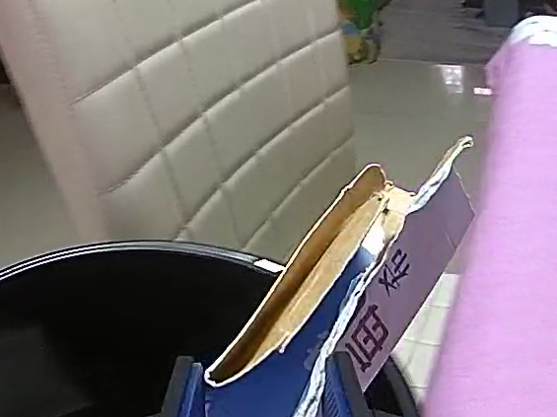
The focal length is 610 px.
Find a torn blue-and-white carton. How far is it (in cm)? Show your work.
Position in the image: (358, 280)
Edge pixels: (294, 253), (403, 330)
Apparent span = √((403 - 294)² + (330 - 253)²) = 133 px
Physical span ≈ 3.2 cm
Distance = focal length · physical span / apparent span = 610 · 3.2 / 133 = 14.7 cm
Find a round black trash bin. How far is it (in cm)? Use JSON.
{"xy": [2, 395], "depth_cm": 24.6}
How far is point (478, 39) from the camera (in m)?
2.776
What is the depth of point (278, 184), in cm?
53.3
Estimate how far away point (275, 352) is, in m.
0.125
